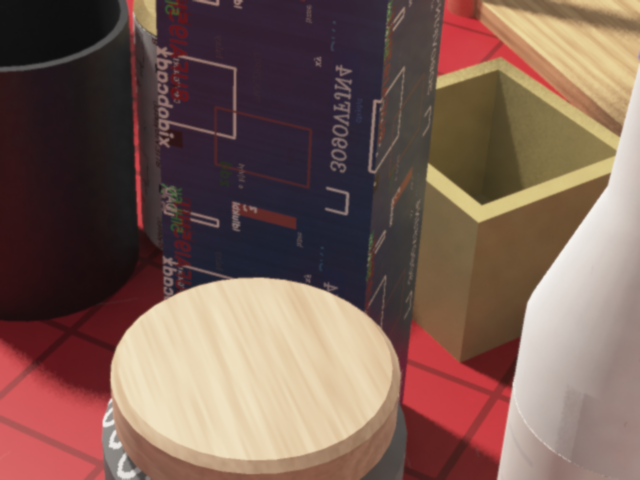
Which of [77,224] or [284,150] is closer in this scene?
[284,150]

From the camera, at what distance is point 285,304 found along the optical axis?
332 mm

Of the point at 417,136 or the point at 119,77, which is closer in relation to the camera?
the point at 417,136

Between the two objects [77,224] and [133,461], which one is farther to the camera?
[77,224]

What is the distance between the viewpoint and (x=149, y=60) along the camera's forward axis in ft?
1.77

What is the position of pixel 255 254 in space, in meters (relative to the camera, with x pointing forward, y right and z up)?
(0.431, -0.020, -0.004)

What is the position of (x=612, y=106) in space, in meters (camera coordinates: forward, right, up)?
(0.688, 0.143, 0.065)

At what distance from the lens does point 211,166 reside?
16.46 inches

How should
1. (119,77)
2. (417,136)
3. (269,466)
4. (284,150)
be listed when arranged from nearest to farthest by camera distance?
(269,466) < (284,150) < (417,136) < (119,77)

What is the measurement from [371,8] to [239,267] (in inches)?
4.10

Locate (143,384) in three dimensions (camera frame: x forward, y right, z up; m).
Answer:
(0.308, -0.039, -0.032)

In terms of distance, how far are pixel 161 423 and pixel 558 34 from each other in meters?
0.50

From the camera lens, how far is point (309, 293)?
1.102 ft

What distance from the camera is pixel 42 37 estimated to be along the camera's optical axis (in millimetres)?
577

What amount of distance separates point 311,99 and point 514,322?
19.5 centimetres

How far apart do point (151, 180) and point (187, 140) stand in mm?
162

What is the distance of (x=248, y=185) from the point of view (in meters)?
0.42

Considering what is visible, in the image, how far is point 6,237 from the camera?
532 millimetres

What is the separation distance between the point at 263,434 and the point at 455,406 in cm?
24.1

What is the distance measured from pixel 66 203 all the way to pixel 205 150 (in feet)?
0.43

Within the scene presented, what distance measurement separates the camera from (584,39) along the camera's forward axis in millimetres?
743

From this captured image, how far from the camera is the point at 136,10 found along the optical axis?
54.4 cm

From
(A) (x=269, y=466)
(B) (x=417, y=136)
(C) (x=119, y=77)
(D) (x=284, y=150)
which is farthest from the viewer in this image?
(C) (x=119, y=77)
